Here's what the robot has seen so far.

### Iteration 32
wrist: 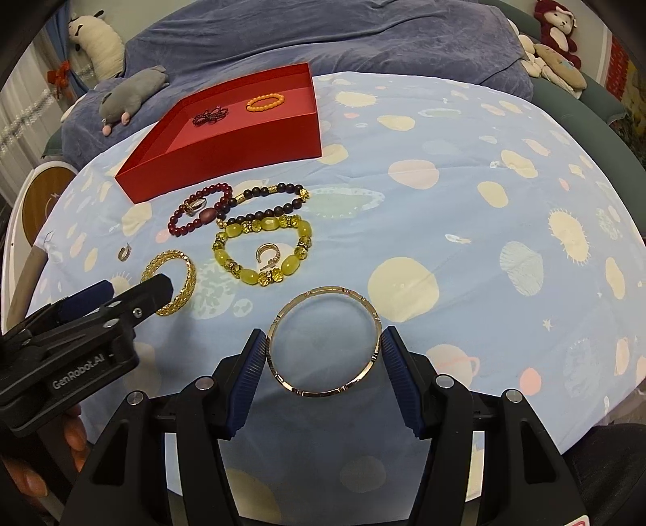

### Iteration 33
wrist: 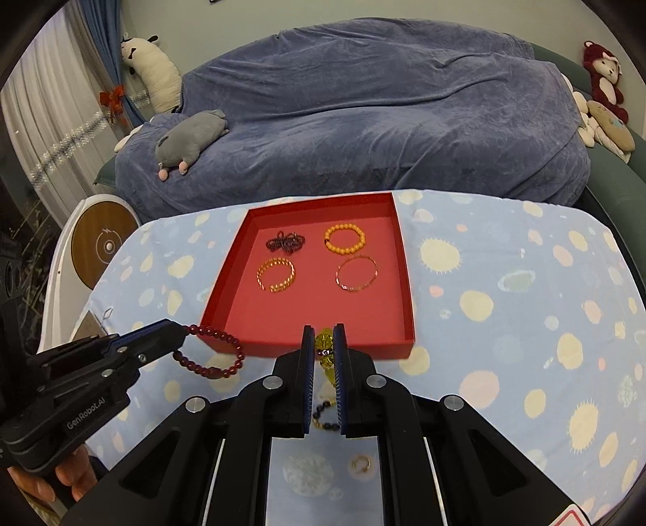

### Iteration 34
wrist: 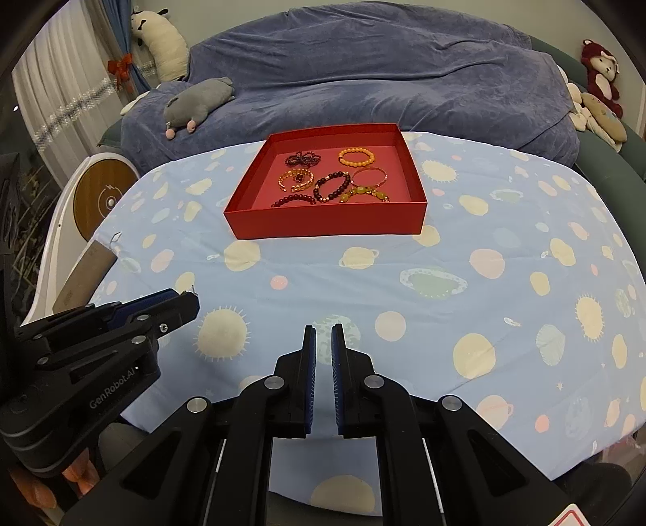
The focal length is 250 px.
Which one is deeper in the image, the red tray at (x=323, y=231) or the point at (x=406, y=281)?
The red tray at (x=323, y=231)
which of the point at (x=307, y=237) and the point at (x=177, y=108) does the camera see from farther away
The point at (x=177, y=108)
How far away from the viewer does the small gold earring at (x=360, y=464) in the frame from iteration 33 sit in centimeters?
~18.8 centimeters
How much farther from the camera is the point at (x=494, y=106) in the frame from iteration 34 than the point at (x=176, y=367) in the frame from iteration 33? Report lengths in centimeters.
36.8 centimeters
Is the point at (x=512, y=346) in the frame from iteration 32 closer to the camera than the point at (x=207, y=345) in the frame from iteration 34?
Yes
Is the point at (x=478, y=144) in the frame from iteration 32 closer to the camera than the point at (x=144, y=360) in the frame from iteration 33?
No
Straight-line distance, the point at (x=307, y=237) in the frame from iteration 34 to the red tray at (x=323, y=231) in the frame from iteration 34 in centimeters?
~2.2 centimeters
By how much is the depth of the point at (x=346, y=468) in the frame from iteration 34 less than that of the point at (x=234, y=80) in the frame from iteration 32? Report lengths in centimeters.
15.6 centimeters
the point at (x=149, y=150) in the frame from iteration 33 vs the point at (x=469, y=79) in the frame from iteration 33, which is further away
The point at (x=149, y=150) in the frame from iteration 33
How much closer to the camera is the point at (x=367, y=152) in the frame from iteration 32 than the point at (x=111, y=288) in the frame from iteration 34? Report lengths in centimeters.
9.4 centimeters
